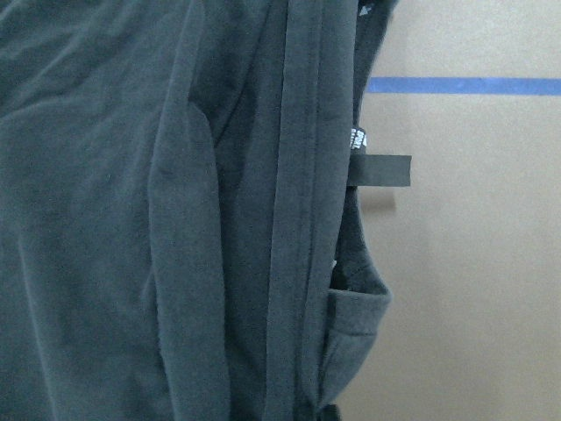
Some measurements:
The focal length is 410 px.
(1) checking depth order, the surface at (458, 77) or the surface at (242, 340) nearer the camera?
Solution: Of the surface at (458, 77) and the surface at (242, 340), the camera is closer to the surface at (242, 340).
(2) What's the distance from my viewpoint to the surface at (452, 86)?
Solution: Relative to the camera, the surface at (452, 86) sits at a depth of 8.8 inches.
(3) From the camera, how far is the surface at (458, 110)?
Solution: Measured from the camera, the surface at (458, 110) is 8.7 inches away.
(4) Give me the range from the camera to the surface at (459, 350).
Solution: The distance from the camera to the surface at (459, 350) is 7.7 inches.
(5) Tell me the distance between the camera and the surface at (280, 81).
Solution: From where the picture was taken, the surface at (280, 81) is about 8.5 inches away.
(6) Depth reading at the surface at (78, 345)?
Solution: In this image, the depth of the surface at (78, 345) is roughly 8.3 inches.
